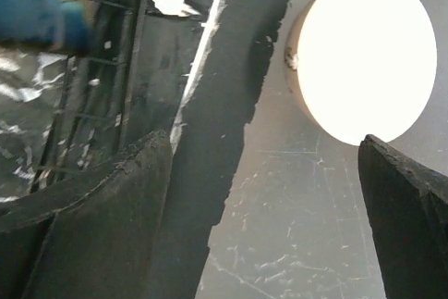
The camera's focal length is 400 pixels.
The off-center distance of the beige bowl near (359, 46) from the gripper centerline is 2.5 inches right.
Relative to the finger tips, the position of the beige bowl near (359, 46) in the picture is higher.
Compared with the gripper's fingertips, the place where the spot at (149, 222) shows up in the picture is lower.
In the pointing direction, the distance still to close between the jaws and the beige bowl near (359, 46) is 4.5 inches.
